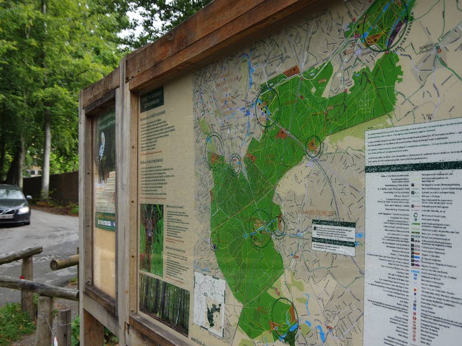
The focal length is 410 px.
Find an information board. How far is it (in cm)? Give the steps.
Pixel: (104, 203)
Edges: (104, 111), (106, 293)
Span in pixels = sqrt((106 - 104)**2 + (293 - 111)**2) = 182 px
Actual span ~ 104.5 cm
Distance from the camera = focal length * actual span / span in pixels = 410 * 104.5 / 182 = 235.4 cm
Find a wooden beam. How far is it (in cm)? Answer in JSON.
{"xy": [16, 284], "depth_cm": 392.4}
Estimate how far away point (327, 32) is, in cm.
129.7
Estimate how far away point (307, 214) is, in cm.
132.7
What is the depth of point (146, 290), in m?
1.928
